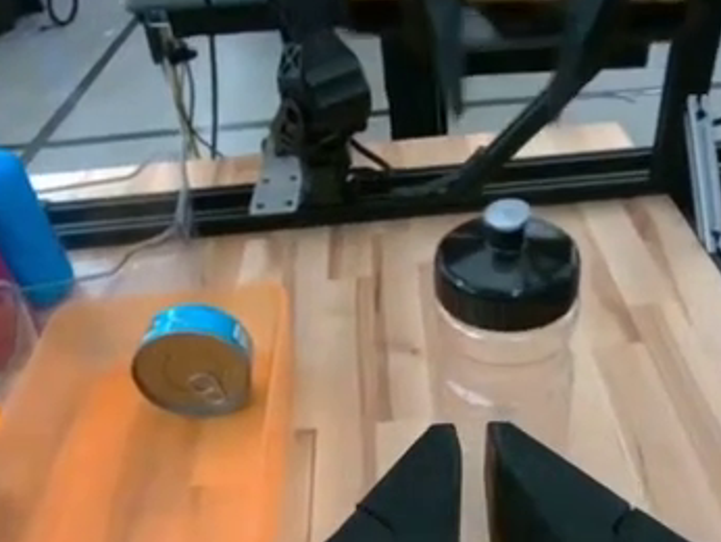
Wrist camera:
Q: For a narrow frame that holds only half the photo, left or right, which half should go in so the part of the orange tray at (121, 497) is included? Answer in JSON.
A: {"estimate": "left"}
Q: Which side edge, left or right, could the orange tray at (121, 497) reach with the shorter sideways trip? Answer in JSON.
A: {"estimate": "left"}
